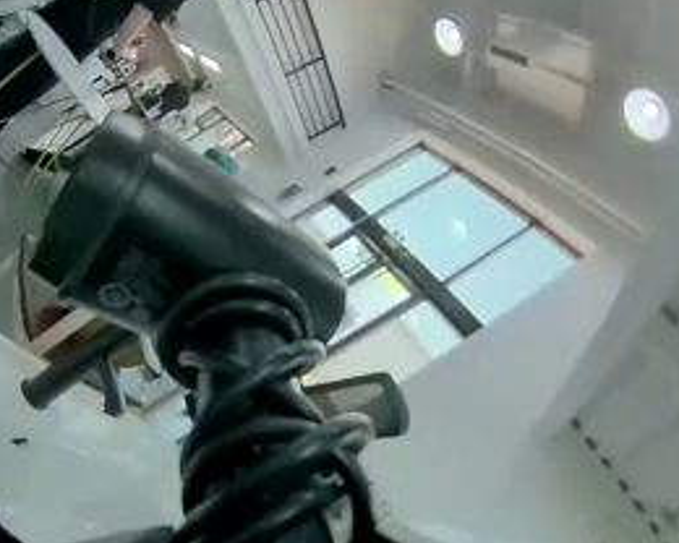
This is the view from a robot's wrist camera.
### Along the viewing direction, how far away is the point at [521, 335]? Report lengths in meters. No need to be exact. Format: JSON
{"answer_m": 4.1}

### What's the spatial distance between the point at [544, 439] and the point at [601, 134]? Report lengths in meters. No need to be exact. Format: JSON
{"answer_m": 3.7}

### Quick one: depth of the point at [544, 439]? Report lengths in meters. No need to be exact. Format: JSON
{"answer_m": 3.4}

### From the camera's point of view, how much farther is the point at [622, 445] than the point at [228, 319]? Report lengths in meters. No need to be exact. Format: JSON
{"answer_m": 2.9}

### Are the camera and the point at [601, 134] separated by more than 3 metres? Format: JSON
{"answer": true}

